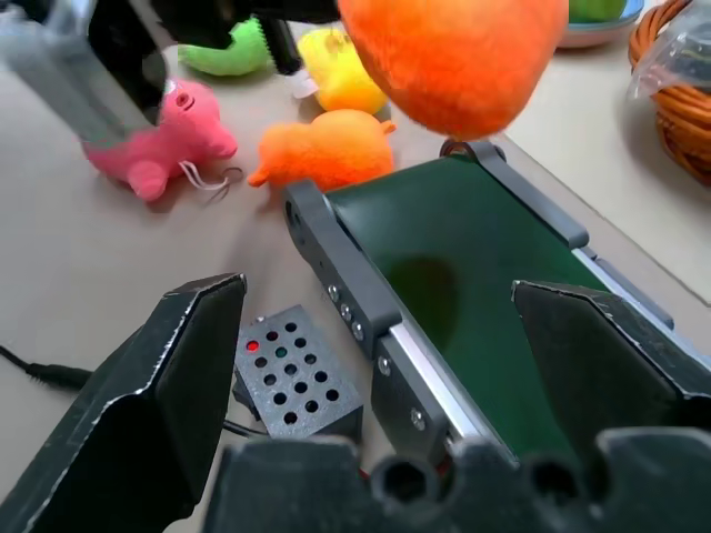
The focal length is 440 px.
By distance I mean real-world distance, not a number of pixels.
distance from the spot at x=443, y=297 to the spot at x=621, y=280?
8.1 cm
distance from the spot at x=128, y=177 to the spot at x=358, y=304?
20.2 cm
distance from the spot at x=189, y=217 to the spot at x=593, y=298?
26.5 cm
What's the range from the camera to the spot at x=621, y=280?
19.1 cm
Between the spot at x=189, y=217 and the spot at x=334, y=59, which is further from where the shot was taken?
the spot at x=334, y=59
Estimate the camera's range to the spot at x=443, y=297.
18.3 cm
Is it more than 20 cm from the camera to the spot at x=593, y=298? Yes or no?
no
Which has the larger distance to the camera, the spot at x=128, y=177 or the spot at x=358, y=304?
the spot at x=128, y=177
